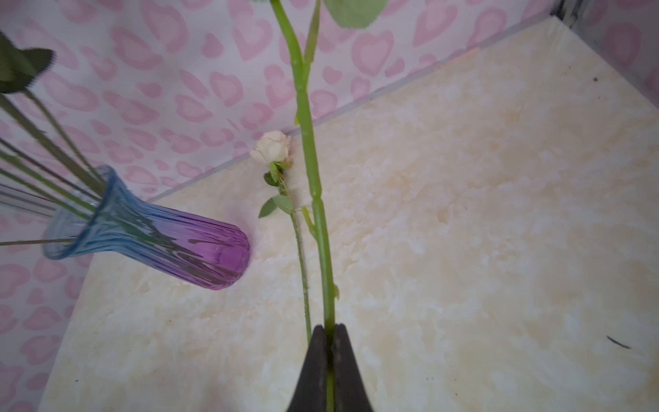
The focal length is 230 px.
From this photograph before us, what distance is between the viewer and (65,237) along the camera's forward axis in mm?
253

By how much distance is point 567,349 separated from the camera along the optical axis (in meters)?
0.213

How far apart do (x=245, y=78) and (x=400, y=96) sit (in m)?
0.278

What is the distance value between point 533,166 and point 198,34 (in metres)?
0.496

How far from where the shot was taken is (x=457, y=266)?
0.899 feet

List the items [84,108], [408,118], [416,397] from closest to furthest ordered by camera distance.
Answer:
[416,397]
[408,118]
[84,108]

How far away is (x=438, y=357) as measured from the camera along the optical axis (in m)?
0.249

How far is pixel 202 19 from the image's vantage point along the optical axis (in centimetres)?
33.6

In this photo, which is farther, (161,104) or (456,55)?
(161,104)

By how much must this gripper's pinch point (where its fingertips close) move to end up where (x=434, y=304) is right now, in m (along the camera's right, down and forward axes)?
(0.126, 0.056, 0.175)

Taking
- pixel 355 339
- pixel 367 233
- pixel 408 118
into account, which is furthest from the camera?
pixel 408 118

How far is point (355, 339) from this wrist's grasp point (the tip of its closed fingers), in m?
0.224

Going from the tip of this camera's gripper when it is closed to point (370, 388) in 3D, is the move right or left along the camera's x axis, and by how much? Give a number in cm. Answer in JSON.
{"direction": "right", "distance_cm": 5.0}

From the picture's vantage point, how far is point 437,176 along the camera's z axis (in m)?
0.326

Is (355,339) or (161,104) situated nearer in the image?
(355,339)

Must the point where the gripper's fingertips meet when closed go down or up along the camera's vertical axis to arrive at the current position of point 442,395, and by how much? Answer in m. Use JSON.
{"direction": "down", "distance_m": 0.130}

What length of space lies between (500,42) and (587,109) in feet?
0.546

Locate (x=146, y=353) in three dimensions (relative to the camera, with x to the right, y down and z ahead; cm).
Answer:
(-33.1, 25.1, 42.0)

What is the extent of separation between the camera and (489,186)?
0.294 m

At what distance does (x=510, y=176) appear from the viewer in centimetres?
28.8

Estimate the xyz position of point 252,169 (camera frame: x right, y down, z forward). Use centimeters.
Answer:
(-16.2, -7.6, 49.8)

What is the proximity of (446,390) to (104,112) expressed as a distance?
674 mm

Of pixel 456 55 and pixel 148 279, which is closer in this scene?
pixel 456 55

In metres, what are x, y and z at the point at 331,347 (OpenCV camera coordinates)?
(0.002, 0.046, 0.081)

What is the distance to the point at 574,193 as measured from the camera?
25.6cm

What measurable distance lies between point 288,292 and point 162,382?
265mm

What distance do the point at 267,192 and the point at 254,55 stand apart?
0.220 metres
